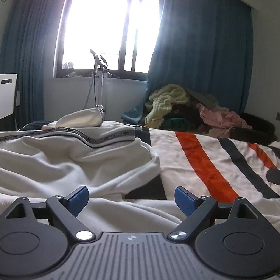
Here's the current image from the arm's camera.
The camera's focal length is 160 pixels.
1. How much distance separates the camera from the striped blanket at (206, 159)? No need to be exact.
Looking through the camera, the striped blanket at (206, 159) is about 0.5 metres away.
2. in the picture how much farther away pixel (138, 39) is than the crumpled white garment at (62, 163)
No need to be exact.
Along the viewing axis, pixel (138, 39) lies beyond the crumpled white garment at (62, 163) by 1.3 metres.
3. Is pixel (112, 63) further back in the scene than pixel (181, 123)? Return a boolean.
true
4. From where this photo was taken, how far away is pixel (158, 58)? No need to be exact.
The z-distance from the camera to pixel (158, 58) is 1.5 metres.
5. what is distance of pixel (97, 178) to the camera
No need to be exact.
Pixel (97, 178) sits 0.3 metres from the camera.
